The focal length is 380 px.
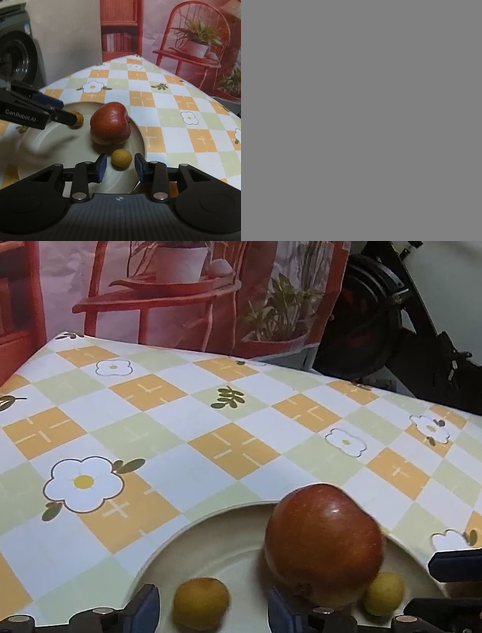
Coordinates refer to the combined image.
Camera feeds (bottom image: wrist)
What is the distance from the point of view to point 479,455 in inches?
16.31

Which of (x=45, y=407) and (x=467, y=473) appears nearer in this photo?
(x=45, y=407)

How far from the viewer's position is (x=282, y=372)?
17.68 inches

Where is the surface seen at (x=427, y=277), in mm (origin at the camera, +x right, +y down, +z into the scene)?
(770, -689, 1358)

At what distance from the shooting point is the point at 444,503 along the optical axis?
0.316m

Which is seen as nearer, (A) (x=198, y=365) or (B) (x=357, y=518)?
(B) (x=357, y=518)

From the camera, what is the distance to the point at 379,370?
4.879 feet

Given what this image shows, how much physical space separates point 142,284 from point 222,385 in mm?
449

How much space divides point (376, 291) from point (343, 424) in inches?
43.06

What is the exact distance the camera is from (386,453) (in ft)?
1.174

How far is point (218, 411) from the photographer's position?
0.350 metres

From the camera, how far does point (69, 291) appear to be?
1.947ft

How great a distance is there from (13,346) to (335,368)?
1207 mm

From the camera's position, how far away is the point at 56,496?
0.758 ft

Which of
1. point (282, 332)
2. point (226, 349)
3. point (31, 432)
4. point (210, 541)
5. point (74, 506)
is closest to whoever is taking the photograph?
point (210, 541)

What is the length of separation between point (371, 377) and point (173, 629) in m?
1.539

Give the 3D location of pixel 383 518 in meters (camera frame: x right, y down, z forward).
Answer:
(0.113, 0.060, 0.281)
